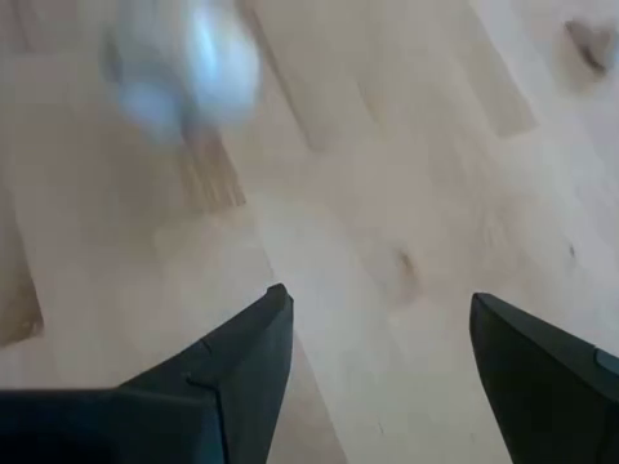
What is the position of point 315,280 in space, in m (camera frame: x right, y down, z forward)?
(0.003, 0.024, 0.210)

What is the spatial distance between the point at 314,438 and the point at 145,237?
117 millimetres

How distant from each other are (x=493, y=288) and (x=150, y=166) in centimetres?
19.8

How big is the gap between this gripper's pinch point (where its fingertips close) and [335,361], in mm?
101

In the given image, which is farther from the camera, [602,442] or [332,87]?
[332,87]

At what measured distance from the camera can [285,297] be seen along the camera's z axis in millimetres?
99

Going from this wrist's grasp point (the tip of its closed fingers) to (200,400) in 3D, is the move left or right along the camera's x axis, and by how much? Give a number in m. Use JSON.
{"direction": "left", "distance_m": 0.035}

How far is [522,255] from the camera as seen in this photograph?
0.253m

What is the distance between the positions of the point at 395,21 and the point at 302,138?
132 millimetres

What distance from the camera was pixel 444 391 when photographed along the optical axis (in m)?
0.208

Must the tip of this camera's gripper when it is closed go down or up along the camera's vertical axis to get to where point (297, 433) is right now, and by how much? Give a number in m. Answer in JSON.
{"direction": "down", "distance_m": 0.069}

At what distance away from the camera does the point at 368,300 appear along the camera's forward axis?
0.702 ft

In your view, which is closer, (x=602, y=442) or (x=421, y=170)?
(x=602, y=442)

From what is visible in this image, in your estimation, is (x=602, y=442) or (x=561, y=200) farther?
(x=561, y=200)

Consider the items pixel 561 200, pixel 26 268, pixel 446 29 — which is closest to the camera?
pixel 26 268

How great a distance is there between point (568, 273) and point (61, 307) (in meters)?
0.281

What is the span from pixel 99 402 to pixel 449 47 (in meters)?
0.330

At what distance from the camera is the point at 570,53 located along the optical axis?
0.349 metres

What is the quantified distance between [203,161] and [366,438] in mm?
155

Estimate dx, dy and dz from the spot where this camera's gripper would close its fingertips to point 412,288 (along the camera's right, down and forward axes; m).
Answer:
(0.035, 0.012, 0.116)

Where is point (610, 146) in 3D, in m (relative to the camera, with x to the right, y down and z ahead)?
(0.247, -0.071, 0.320)

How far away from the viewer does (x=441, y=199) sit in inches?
9.85

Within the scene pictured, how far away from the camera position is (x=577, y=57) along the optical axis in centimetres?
35.1

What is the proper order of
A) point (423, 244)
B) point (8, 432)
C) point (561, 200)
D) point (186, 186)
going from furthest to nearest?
point (561, 200) > point (423, 244) > point (186, 186) > point (8, 432)

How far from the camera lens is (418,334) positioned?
215mm

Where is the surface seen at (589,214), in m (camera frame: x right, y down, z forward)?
(0.204, -0.013, 0.284)

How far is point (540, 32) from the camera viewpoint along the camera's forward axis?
0.346 m
